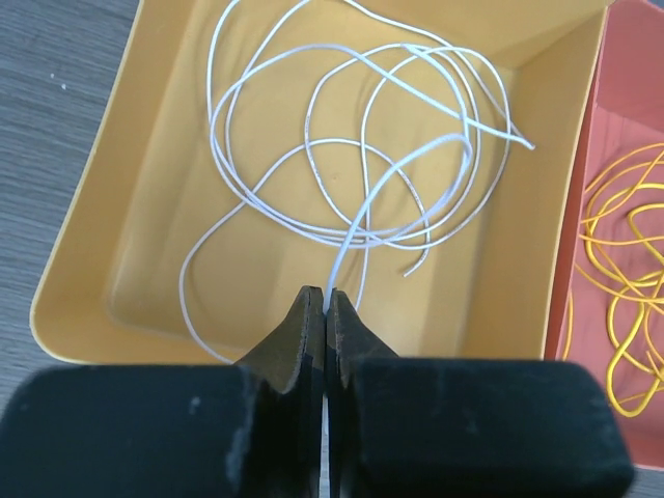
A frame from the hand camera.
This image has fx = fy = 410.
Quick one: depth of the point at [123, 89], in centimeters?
13.9 centimeters.
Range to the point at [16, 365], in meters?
0.171 meters.
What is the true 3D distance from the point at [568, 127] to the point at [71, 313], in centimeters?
21.6 centimeters.
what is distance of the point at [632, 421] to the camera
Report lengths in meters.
0.238 meters.
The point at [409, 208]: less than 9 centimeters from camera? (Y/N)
N.
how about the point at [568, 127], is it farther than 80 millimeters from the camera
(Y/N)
Y.
